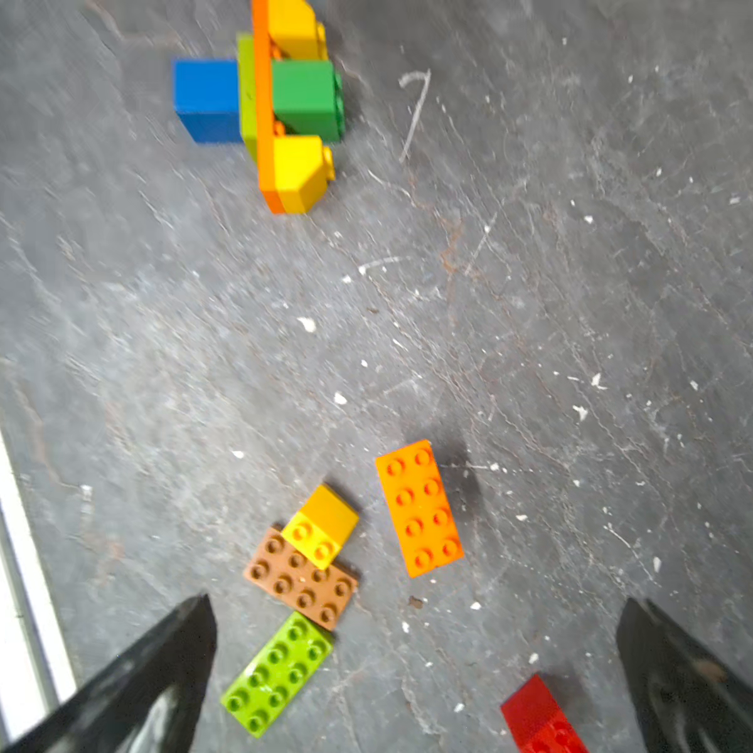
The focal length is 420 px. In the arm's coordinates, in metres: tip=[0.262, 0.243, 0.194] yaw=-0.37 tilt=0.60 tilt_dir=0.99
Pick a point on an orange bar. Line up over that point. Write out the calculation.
Orange bar: at (264, 130)
Going straight down, the gripper lands at: (389, 507)
Error right in the picture ≈ -0.079 m
Error up in the picture ≈ 0.207 m
Picture right, in the arm's axes = (cos(yaw), sin(yaw)) = (cos(-0.37), sin(-0.37)) = (0.932, -0.362)
Picture up, in the arm's axes = (-sin(yaw), cos(yaw)) = (0.362, 0.932)
Move = error right × picture right + error up × picture up = -0.079 × (0.932, -0.362) + 0.207 × (0.362, 0.932) = (0.001, 0.222) m
Target = tip + move = (0.262, 0.243) + (0.001, 0.222) = (0.263, 0.465) m
Distance to move = √(0.001² + 0.222²) = 0.222 m
Lined up to begin with (within 0.02 m)? 0.222 ≥ 0.02, so no
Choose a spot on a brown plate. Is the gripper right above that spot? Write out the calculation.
Brown plate: at (301, 580)
Going straight down, the gripper lands at: (389, 507)
Error right in the picture ≈ -0.051 m
Error up in the picture ≈ -0.046 m
Picture right, in the arm's axes = (cos(yaw), sin(yaw)) = (cos(-0.37), sin(-0.37)) = (0.932, -0.362)
Picture up, in the arm's axes = (-sin(yaw), cos(yaw)) = (0.362, 0.932)
Move = error right × picture right + error up × picture up = -0.051 × (0.932, -0.362) + (-0.046) × (0.362, 0.932) = (-0.064, -0.024) m
Target = tip + move = (0.262, 0.243) + (-0.064, -0.024) = (0.198, 0.219) m
Distance to move = √((-0.064)² + (-0.024)²) = 0.068 m
Lined up (within 0.02 m)? 0.068 ≥ 0.02, so no
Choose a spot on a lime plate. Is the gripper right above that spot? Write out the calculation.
Lime plate: at (278, 671)
Going straight down, the gripper lands at: (389, 507)
Error right in the picture ≈ -0.062 m
Error up in the picture ≈ -0.096 m
Picture right, in the arm's axes = (cos(yaw), sin(yaw)) = (cos(-0.37), sin(-0.37)) = (0.932, -0.362)
Picture up, in the arm's axes = (-sin(yaw), cos(yaw)) = (0.362, 0.932)
Move = error right × picture right + error up × picture up = -0.062 × (0.932, -0.362) + (-0.096) × (0.362, 0.932) = (-0.093, -0.067) m
Target = tip + move = (0.262, 0.243) + (-0.093, -0.067) = (0.169, 0.176) m
Distance to move = √((-0.093)² + (-0.067)²) = 0.115 m
Lined up (within 0.02 m)? 0.115 ≥ 0.02, so no
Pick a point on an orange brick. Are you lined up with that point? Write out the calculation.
Orange brick: at (418, 508)
Going straight down, the gripper lands at: (389, 507)
Error right in the picture ≈ 0.016 m
Error up in the picture ≈ 0.000 m
Picture right, in the arm's axes = (cos(yaw), sin(yaw)) = (cos(-0.37), sin(-0.37)) = (0.932, -0.362)
Picture up, in the arm's axes = (-sin(yaw), cos(yaw)) = (0.362, 0.932)
Move = error right × picture right + error up × picture up = 0.016 × (0.932, -0.362) + 0.000 × (0.362, 0.932) = (0.015, -0.006) m
Target = tip + move = (0.262, 0.243) + (0.015, -0.006) = (0.277, 0.237) m
Distance to move = √(0.015² + (-0.006)²) = 0.016 m
Lined up (within 0.02 m)? 0.016 < 0.02, so yes
